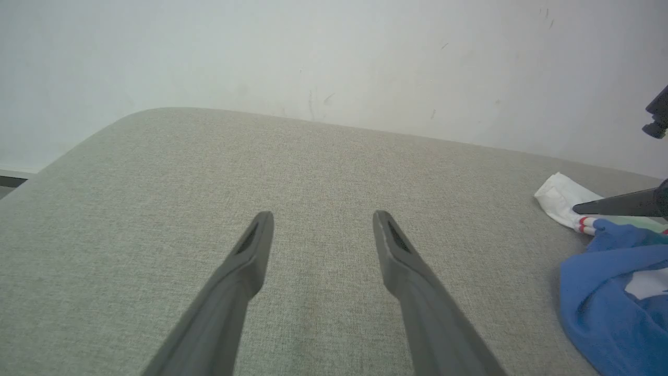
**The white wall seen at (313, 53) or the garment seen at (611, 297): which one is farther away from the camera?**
The white wall.

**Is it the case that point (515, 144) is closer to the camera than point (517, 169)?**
No.

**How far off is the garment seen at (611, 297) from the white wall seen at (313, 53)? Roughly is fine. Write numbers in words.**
Fifty-one centimetres.

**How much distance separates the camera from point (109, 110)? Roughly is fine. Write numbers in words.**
Fifty-six centimetres.

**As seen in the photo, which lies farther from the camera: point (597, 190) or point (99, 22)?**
Point (99, 22).

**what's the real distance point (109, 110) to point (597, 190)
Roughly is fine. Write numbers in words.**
Ninety-one centimetres.

